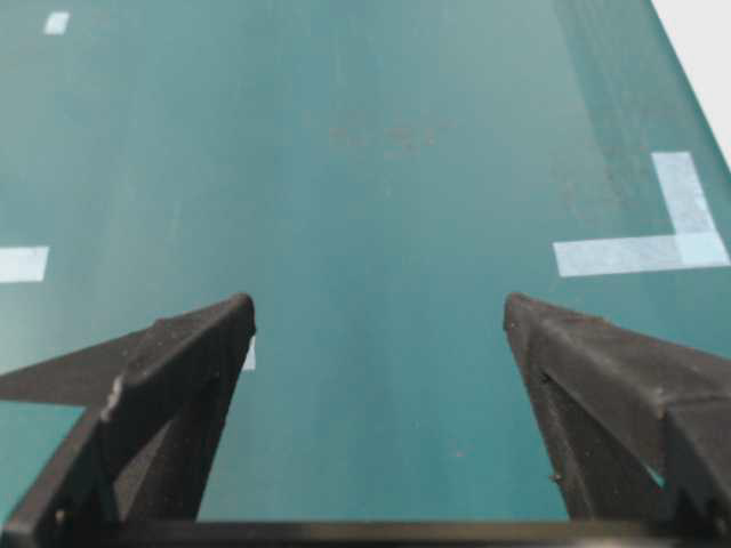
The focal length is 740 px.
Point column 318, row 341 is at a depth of 29.8 centimetres.
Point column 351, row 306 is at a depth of 30.7 centimetres.
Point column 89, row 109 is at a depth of 37.4 centimetres.
